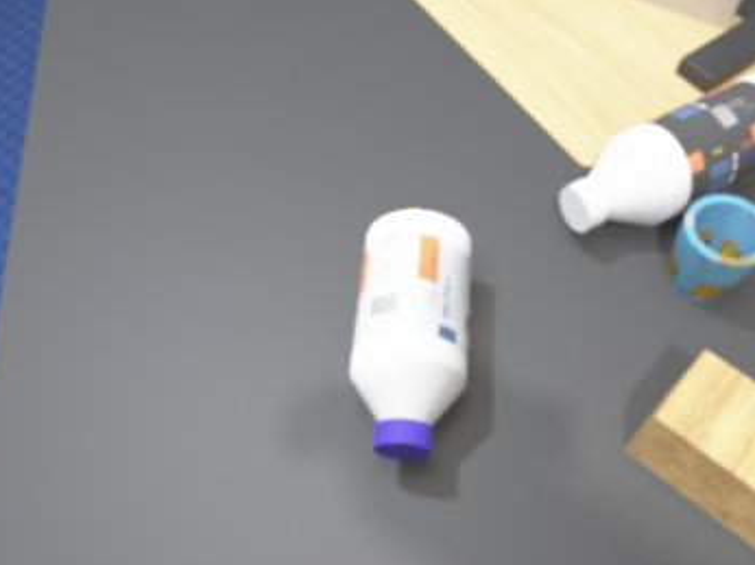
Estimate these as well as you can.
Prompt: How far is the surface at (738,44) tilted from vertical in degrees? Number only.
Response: 90

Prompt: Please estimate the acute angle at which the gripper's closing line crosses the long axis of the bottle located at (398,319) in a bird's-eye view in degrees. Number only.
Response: 86

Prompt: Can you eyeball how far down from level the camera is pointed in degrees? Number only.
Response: 57

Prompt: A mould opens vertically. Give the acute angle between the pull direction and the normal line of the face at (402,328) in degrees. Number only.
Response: 6

